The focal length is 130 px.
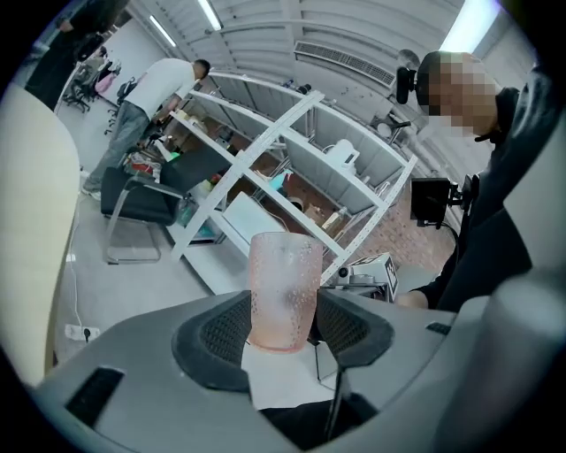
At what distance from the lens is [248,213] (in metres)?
0.94

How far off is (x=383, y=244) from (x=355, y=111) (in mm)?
1800

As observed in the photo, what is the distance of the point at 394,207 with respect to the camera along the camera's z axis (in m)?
1.39

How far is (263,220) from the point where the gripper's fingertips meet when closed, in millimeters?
818

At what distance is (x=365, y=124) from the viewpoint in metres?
1.40

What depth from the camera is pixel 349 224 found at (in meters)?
1.35

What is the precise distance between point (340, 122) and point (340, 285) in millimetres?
1312

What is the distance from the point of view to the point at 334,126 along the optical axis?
104.7 centimetres

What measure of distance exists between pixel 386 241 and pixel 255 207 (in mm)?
1553

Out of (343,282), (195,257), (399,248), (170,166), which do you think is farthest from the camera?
(399,248)

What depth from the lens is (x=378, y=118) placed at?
120.5cm

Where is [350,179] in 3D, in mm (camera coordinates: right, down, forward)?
(453, -319, 825)

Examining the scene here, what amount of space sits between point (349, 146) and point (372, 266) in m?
1.04

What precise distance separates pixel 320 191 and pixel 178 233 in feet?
4.94

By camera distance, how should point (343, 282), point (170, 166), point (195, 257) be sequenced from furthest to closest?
point (195, 257) → point (170, 166) → point (343, 282)

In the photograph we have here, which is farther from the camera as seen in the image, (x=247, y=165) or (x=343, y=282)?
(x=247, y=165)

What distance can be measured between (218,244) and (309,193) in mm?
1237

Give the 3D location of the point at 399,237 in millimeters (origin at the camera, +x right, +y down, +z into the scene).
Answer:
(1443, 144, 1366)

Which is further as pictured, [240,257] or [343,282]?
[240,257]

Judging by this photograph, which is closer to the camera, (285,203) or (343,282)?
(343,282)

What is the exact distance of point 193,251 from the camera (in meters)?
1.05

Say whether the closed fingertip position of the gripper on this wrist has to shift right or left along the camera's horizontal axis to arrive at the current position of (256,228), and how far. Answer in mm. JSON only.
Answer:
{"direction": "left", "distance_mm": 195}

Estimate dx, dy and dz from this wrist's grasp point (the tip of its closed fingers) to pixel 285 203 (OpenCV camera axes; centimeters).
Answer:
(0.0, -18.3, 66.6)

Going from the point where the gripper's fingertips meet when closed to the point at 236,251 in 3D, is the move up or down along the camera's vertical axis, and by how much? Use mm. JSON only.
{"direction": "down", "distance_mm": 262}

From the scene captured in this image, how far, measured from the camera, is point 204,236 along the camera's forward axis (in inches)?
53.73

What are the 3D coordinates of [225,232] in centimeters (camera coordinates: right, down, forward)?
(-42.2, 4.5, 91.4)

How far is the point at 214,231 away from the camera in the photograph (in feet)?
5.18
